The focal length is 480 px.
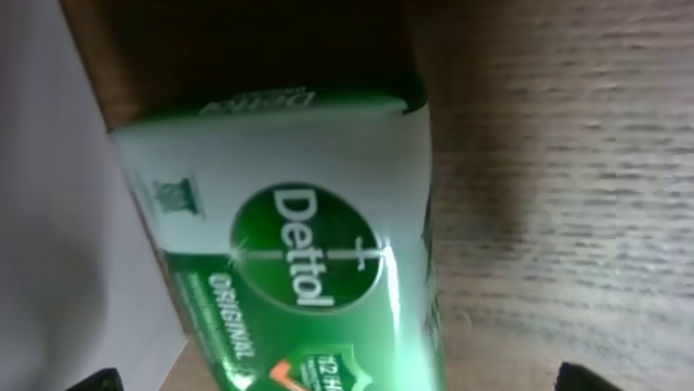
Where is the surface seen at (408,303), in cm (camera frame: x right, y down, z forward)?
(1.2, 2.1, 9.1)

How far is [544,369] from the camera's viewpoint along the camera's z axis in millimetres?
129

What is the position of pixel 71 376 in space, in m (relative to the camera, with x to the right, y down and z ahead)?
(-0.059, 0.039, 0.098)

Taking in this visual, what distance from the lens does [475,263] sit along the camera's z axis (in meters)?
0.116

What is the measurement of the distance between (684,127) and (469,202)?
0.139ft

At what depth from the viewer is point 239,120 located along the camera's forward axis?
3.09 inches

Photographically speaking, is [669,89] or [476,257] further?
[476,257]

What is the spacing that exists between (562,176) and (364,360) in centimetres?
5.6

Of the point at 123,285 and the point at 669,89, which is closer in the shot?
the point at 669,89

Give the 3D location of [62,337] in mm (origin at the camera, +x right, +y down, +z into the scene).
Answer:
(-60, 30, 96)

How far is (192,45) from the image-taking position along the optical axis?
0.101 meters

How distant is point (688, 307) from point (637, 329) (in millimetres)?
12

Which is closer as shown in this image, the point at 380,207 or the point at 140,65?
the point at 380,207

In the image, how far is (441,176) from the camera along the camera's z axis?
106 millimetres

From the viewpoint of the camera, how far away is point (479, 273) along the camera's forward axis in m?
0.117

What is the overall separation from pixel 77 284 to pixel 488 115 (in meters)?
0.094

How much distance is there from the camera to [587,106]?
0.095 metres

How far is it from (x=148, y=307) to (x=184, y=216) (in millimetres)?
54

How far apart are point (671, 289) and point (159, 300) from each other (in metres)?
0.130

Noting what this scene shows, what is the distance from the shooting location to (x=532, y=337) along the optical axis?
0.407 feet

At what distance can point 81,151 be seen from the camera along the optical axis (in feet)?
0.341
